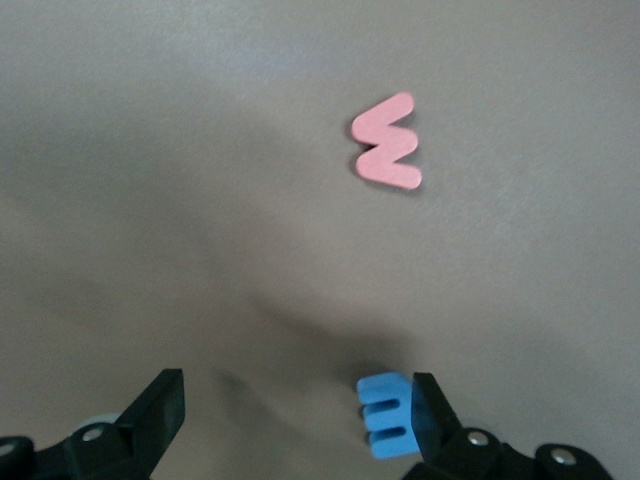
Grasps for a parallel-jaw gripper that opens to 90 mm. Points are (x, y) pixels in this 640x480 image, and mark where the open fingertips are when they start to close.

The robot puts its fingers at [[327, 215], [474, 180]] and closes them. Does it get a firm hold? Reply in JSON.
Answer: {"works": false, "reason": "slips"}

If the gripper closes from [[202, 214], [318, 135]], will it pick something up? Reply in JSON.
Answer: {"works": false, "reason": "misses"}

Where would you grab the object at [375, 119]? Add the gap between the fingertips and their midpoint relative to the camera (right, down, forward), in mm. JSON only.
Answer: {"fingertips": [[326, 157], [441, 136]], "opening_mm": 45, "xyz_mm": [24, -38, 150]}

